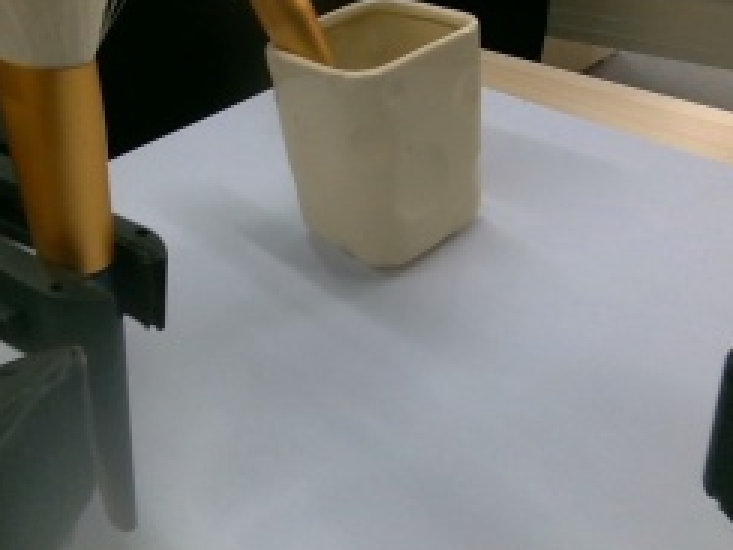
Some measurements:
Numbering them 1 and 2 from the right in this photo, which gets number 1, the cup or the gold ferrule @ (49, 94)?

the cup

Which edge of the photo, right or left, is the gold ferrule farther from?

right

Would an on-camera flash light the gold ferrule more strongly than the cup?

yes

